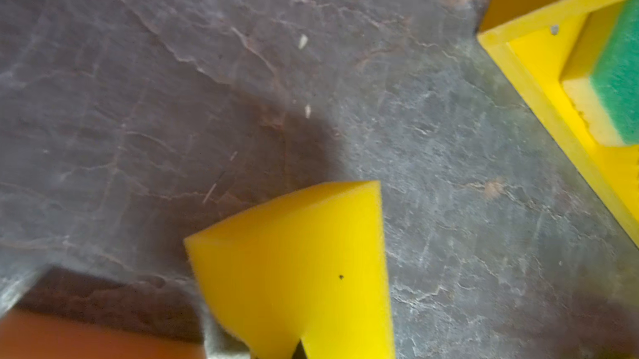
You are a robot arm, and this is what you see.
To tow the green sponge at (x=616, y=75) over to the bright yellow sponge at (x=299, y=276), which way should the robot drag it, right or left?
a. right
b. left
b. left
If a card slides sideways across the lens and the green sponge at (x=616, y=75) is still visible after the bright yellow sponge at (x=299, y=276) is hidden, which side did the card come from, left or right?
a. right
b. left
b. left
